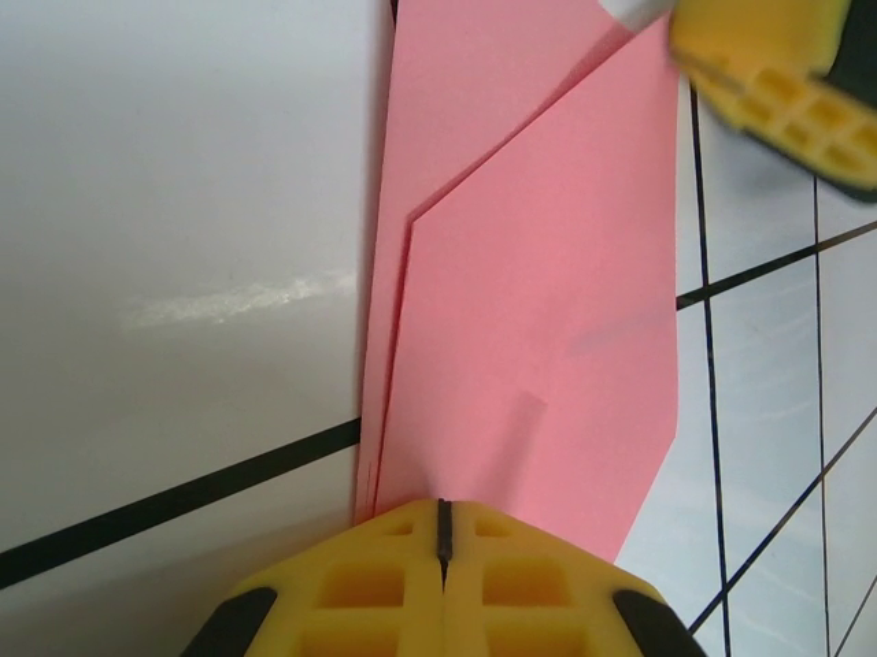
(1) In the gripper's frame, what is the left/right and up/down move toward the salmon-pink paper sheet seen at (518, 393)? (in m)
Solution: That's 0.015m right and 0.012m up.
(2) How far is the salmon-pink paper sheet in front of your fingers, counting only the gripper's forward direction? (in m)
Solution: I'd say 0.025m.
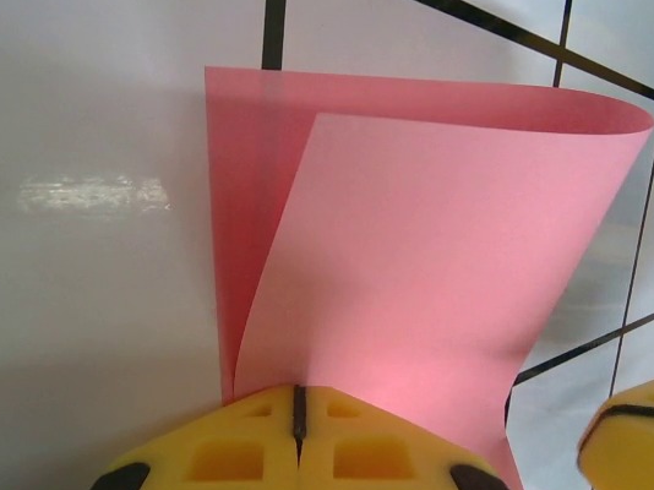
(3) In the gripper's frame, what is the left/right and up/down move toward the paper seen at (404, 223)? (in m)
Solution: That's 0.020m right and 0.034m up.
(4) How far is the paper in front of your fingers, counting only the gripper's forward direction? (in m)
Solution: I'd say 0.013m.
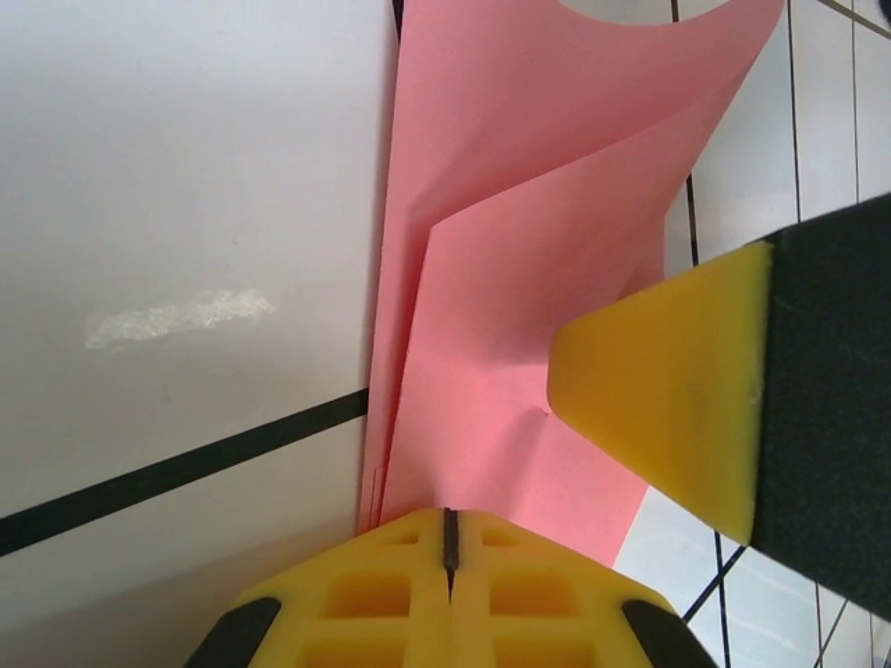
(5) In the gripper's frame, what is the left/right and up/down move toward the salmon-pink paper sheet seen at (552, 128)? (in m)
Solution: That's 0.022m right and 0.060m up.
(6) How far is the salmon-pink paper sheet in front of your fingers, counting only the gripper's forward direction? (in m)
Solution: I'd say 0.056m.
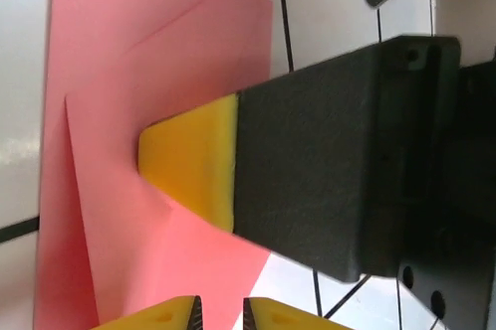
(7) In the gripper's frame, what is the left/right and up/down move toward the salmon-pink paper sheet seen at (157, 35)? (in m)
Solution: That's 0.021m left and 0.055m up.
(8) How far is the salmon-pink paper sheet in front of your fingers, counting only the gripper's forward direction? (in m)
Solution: I'd say 0.065m.
